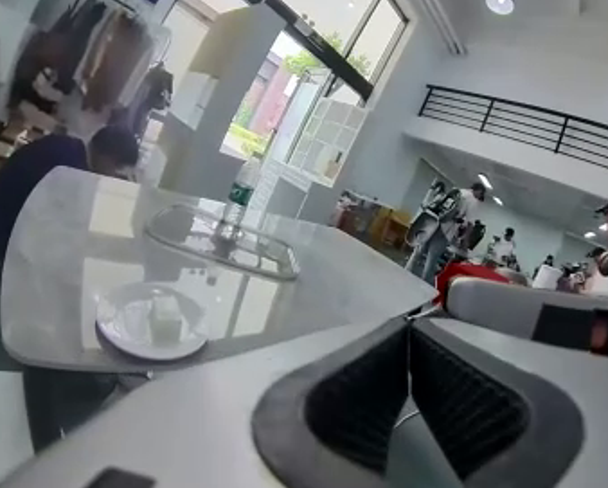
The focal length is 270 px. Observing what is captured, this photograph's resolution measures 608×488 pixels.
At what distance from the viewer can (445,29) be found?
3947 mm

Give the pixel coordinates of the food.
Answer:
(162, 312)

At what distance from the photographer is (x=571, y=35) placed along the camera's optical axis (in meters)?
2.434

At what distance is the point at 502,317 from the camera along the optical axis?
0.369ft

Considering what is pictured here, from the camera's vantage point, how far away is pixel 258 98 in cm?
410.8

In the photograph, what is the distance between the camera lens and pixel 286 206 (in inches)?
139.15

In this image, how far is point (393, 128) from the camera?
16.078 feet

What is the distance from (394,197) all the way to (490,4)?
456.0 cm

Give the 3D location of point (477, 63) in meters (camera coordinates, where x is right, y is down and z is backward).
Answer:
(3.444, -3.781, -4.010)

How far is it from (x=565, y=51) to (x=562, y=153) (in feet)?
7.661

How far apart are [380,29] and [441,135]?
249.2cm

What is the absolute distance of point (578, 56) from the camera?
2.426 metres

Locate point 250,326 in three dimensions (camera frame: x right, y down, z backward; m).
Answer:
(-0.090, 0.137, -0.478)

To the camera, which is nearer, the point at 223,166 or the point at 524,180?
the point at 223,166

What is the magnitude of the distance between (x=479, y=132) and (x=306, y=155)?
324.5cm

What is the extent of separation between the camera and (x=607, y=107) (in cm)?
220.1

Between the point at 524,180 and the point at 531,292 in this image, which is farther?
the point at 524,180

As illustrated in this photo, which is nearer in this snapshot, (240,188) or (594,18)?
(240,188)
